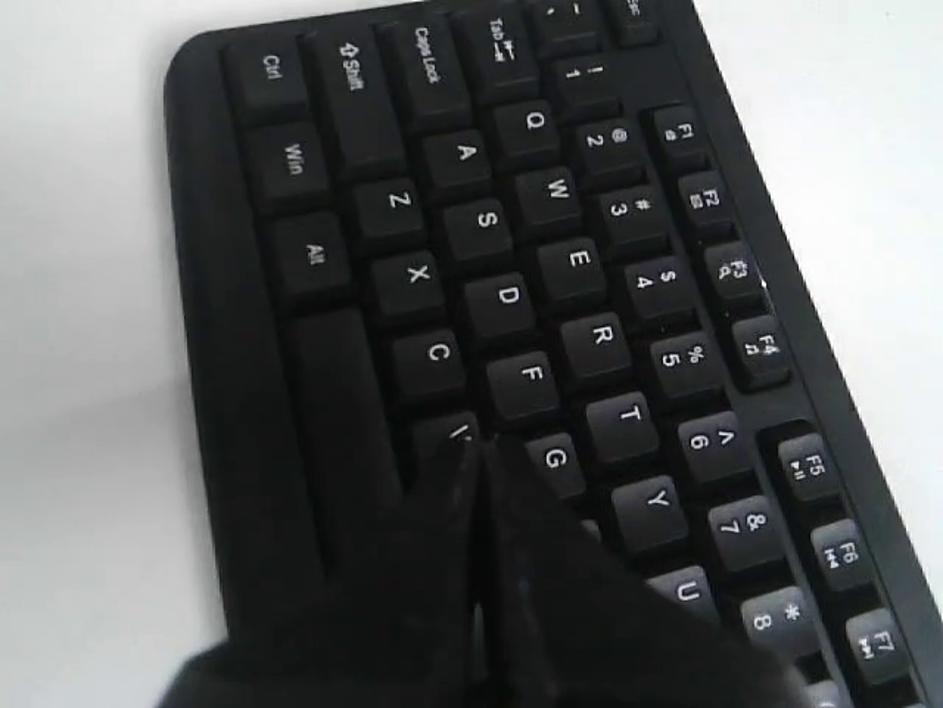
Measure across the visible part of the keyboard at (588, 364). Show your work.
Actual size ≈ 14.6 cm
Opposite edges: (196, 409), (826, 338)
Size in the image = √((826 - 196)² + (409 - 338)²) = 634 px
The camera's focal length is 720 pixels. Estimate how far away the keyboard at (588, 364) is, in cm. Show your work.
Distance from the camera = focal length · actual size / size in the image = 720 · 14.6 / 634 = 16.6 cm
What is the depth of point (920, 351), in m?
0.202
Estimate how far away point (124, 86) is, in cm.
18.6
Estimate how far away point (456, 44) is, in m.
0.186
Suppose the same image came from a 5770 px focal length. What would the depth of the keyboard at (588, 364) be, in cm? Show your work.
Distance from the camera = focal length · actual size / size in the image = 5770 · 14.6 / 634 = 132.9 cm
